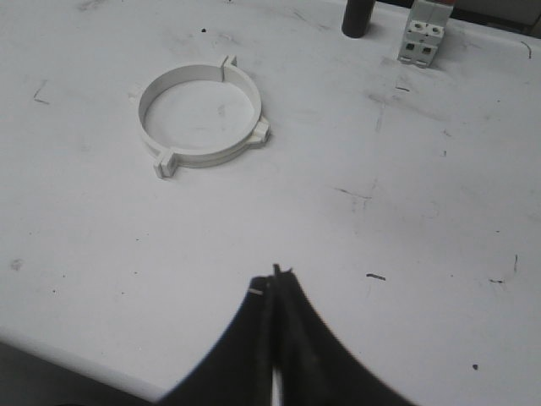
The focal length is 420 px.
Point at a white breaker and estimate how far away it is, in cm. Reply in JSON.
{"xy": [428, 14], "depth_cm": 42.5}
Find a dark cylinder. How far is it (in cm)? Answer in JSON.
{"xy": [357, 14], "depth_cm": 45.7}
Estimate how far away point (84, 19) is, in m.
0.488
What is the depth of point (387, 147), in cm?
40.8
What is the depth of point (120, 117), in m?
0.417
